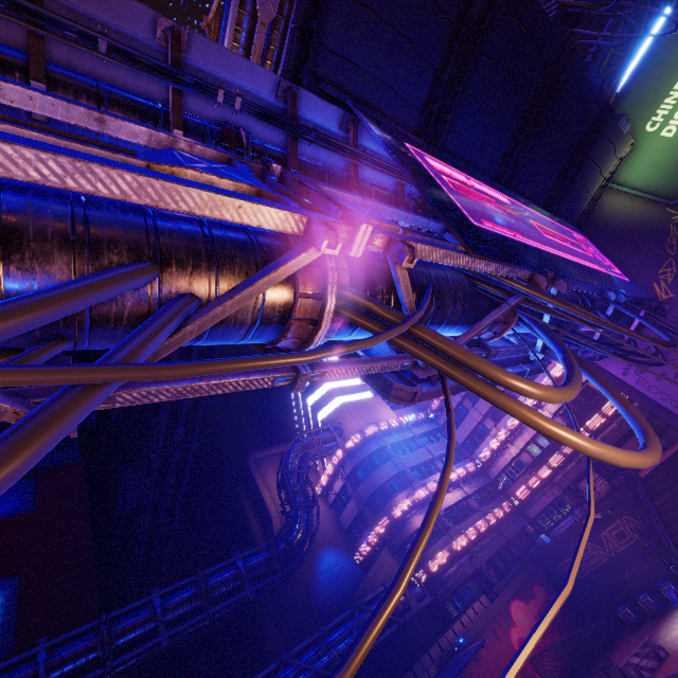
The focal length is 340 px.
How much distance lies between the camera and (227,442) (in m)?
65.1

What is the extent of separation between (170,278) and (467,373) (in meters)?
3.19

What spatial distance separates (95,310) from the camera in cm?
269

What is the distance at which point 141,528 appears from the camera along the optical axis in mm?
26641

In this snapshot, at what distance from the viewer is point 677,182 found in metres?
15.3

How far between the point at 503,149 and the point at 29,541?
41352mm

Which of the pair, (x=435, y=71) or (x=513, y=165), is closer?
(x=435, y=71)

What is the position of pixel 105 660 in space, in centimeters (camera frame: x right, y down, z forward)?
(-1213, 1670, 1761)

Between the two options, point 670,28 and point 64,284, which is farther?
point 670,28

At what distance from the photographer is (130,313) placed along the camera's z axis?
9.34ft

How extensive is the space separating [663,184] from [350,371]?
1984 cm

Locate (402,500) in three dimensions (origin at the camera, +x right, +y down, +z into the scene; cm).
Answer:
(569, 1458, 3059)

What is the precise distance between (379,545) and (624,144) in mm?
33509

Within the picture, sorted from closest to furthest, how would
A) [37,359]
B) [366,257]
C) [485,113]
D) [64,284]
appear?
[64,284] < [37,359] < [366,257] < [485,113]

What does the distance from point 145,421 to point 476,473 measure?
3833 cm

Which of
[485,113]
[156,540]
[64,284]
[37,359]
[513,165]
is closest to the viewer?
[64,284]

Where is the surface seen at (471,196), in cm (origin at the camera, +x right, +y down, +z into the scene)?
(284, -304, 723)

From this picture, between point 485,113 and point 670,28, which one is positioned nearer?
point 485,113

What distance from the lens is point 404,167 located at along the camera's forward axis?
18.7 feet

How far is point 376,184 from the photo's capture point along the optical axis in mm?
7914

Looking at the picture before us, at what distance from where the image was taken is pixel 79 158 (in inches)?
79.3

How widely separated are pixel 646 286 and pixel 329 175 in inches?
718

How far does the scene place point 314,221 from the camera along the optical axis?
2.99 metres
